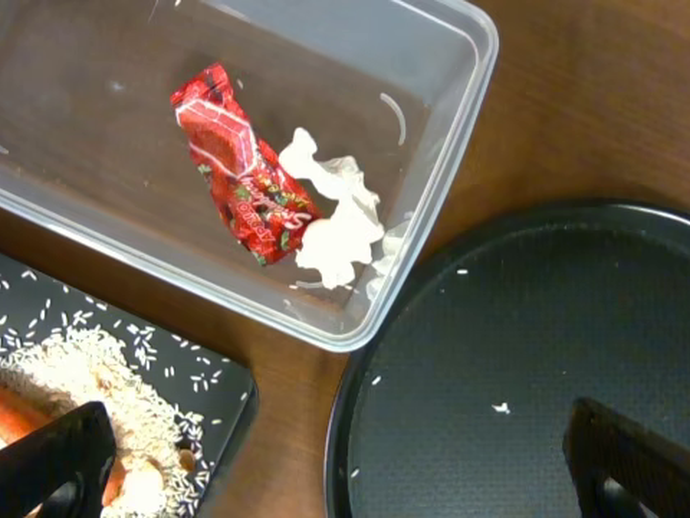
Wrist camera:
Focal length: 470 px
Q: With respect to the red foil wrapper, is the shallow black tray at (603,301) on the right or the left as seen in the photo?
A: right
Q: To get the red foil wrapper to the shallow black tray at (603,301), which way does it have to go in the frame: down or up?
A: down
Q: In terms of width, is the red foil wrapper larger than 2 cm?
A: Yes
